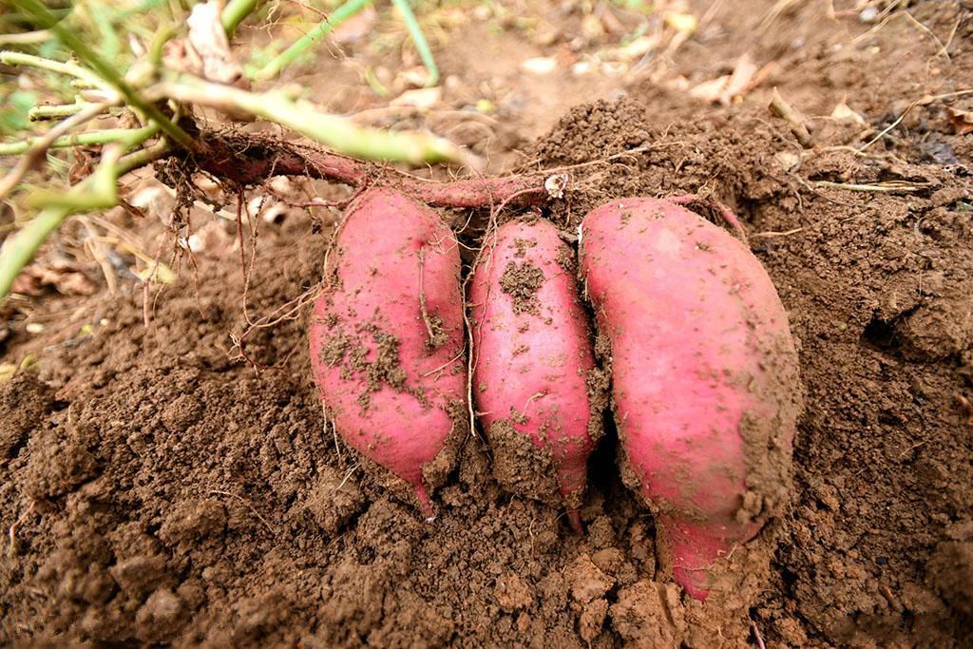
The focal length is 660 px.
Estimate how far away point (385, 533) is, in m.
0.321
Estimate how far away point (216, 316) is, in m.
0.401
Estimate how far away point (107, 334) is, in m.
0.402
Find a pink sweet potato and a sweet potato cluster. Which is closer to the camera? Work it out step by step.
Pink sweet potato: at (695, 376), depth ≈ 28.4 cm
Sweet potato cluster: at (563, 363), depth ≈ 31.5 cm
Depths: 28.4 < 31.5
Closer to the camera: pink sweet potato
